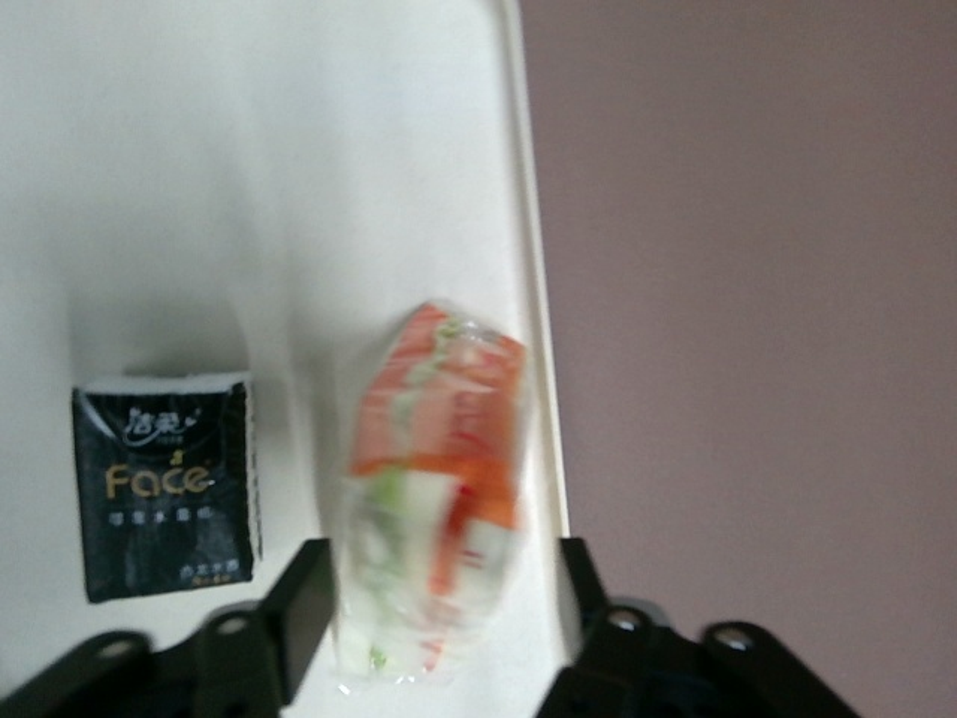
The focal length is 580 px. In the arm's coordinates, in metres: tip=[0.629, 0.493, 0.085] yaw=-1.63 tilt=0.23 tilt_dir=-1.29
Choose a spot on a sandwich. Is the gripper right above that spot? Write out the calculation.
Sandwich: at (434, 501)
Where the gripper would land: (448, 557)
Error right in the image ≈ -0.004 m
Error up in the image ≈ 0.018 m
Image right, in the arm's axes = (cos(yaw), sin(yaw)) = (cos(-1.63), sin(-1.63)) = (-0.059, -0.998)
Image up, in the arm's axes = (-sin(yaw), cos(yaw)) = (0.998, -0.059)
Move = error right × image right + error up × image up = -0.004 × (-0.059, -0.998) + 0.018 × (0.998, -0.059) = (0.018, 0.003) m
Target = tip + move = (0.629, 0.493) + (0.018, 0.003) = (0.647, 0.496) m
Distance to move = √(0.018² + 0.003²) = 0.018 m
Lined up (within 0.02 m)? 0.018 < 0.02, so yes
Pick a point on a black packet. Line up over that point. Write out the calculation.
Black packet: at (165, 488)
Where the gripper would land: (448, 557)
Error right in the image ≈ -0.087 m
Error up in the image ≈ 0.010 m
Image right, in the arm's axes = (cos(yaw), sin(yaw)) = (cos(-1.63), sin(-1.63)) = (-0.059, -0.998)
Image up, in the arm's axes = (-sin(yaw), cos(yaw)) = (0.998, -0.059)
Move = error right × image right + error up × image up = -0.087 × (-0.059, -0.998) + 0.010 × (0.998, -0.059) = (0.015, 0.086) m
Target = tip + move = (0.629, 0.493) + (0.015, 0.086) = (0.644, 0.579) m
Distance to move = √(0.015² + 0.086²) = 0.087 m
Lined up before moving (within 0.02 m)? 0.087 ≥ 0.02, so no
